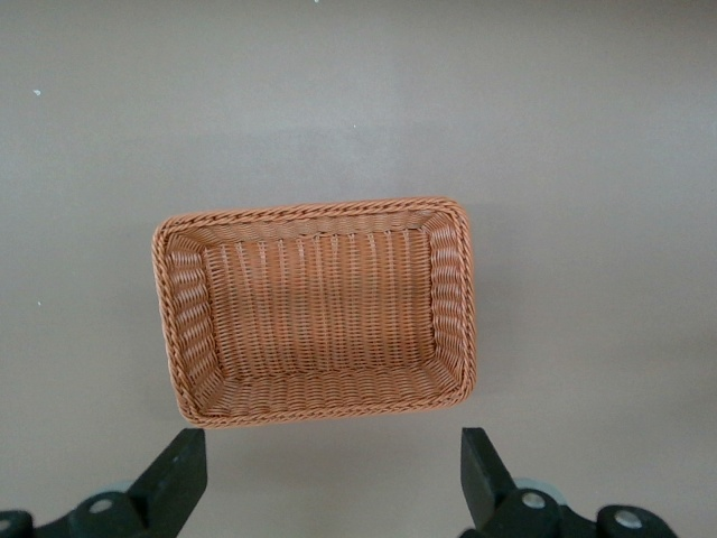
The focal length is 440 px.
the brown basket at (x=317, y=311) distance (gripper tips) (cm) = 37.4
